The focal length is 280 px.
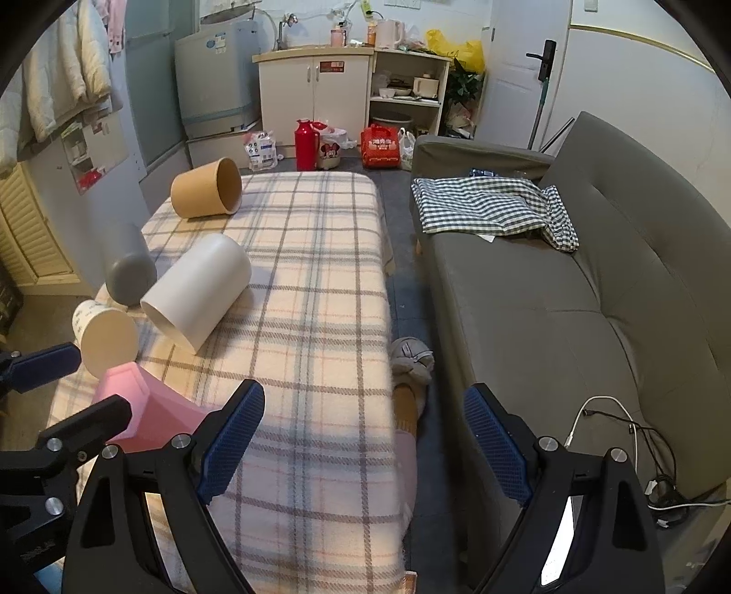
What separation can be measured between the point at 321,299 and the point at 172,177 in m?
1.881

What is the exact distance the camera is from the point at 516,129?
116.5 cm

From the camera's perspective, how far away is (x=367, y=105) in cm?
145.2

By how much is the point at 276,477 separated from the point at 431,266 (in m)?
0.619

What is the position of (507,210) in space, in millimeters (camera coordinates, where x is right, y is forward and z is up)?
(416, 718, 283)

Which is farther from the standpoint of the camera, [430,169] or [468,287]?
[430,169]

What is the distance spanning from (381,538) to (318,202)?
409mm

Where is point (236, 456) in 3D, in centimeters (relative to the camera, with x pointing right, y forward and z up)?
(-4.4, 8.0, -5.1)

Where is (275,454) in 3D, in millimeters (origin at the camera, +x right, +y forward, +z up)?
(-68, 182, -110)

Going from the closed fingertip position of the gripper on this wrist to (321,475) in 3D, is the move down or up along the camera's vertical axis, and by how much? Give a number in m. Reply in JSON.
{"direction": "down", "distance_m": 0.085}

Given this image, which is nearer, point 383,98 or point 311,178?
point 311,178

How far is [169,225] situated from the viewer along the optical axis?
0.355 metres

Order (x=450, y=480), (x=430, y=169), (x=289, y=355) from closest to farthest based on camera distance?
(x=289, y=355), (x=450, y=480), (x=430, y=169)

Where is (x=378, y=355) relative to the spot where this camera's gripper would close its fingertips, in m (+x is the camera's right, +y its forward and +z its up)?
(0.010, 0.113, -0.006)

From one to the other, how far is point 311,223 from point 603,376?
65.8 cm

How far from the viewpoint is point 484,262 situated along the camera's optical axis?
64.3 centimetres

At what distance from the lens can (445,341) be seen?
58.3 centimetres

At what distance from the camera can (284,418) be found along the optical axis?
0.661 ft

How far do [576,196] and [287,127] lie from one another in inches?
67.16

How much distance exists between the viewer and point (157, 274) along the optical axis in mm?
288

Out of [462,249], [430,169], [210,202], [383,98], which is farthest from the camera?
[383,98]

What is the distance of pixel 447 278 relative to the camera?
24.22 inches

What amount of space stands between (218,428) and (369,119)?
2000 millimetres

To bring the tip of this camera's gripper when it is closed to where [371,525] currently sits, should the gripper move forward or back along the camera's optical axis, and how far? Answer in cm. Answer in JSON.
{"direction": "forward", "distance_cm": 2.4}

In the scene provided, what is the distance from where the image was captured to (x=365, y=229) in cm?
35.3

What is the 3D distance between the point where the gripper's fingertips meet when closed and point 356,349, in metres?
0.116
